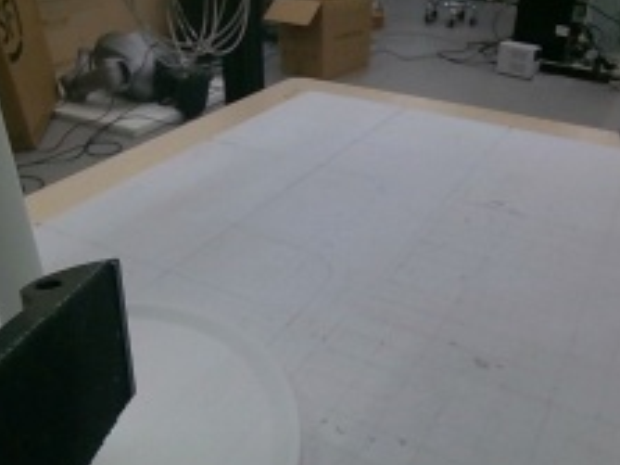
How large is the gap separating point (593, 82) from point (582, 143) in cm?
304.1

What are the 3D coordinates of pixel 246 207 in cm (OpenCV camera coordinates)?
(-5.2, -2.0, 50.1)

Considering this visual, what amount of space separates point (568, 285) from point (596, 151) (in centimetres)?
27.7

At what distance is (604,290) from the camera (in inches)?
15.46

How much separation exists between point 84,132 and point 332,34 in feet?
4.484

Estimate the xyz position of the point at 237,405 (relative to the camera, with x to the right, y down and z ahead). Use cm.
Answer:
(-3.5, 8.4, 29.2)

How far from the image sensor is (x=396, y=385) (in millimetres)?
317

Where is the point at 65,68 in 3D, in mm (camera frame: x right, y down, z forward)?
(-1081, -725, 2761)

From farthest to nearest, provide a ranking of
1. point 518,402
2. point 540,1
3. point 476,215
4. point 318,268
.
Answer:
1. point 540,1
2. point 476,215
3. point 318,268
4. point 518,402

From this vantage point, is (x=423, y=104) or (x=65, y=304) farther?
(x=423, y=104)

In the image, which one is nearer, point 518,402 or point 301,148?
point 518,402

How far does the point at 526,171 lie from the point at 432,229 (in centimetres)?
16.3

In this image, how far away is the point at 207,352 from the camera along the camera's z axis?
0.327 m

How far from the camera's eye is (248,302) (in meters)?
0.384

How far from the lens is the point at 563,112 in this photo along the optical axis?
2843 mm

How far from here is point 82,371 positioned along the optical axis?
0.080m

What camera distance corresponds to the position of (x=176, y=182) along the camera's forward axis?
1.786ft

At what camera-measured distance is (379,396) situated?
30.9cm

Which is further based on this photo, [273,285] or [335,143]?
[335,143]

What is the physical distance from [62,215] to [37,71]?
2254mm

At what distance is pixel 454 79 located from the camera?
329.1 centimetres

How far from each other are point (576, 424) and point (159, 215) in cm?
33.8

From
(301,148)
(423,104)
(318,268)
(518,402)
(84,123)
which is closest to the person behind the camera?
(518,402)
